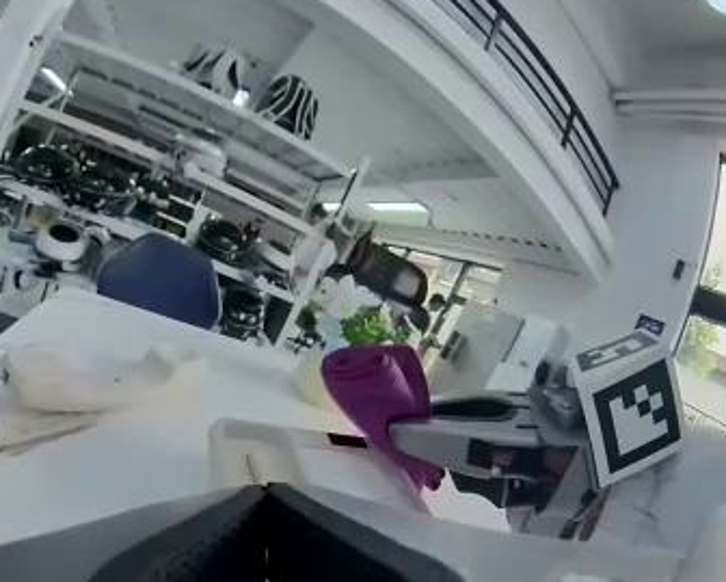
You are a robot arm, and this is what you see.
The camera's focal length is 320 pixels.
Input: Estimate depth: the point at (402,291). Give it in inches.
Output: 54.2 in.
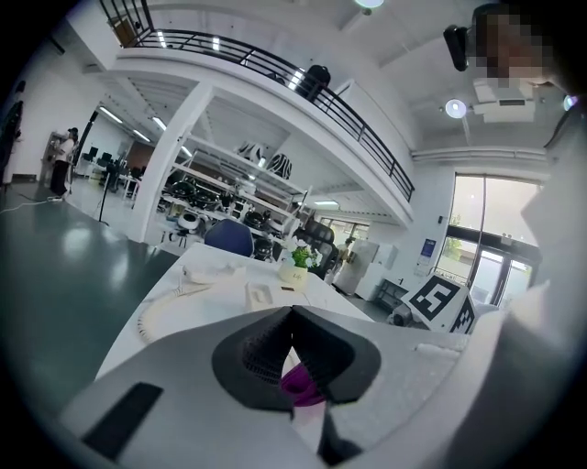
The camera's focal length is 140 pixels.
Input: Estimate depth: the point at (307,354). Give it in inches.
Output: 3.2 in.
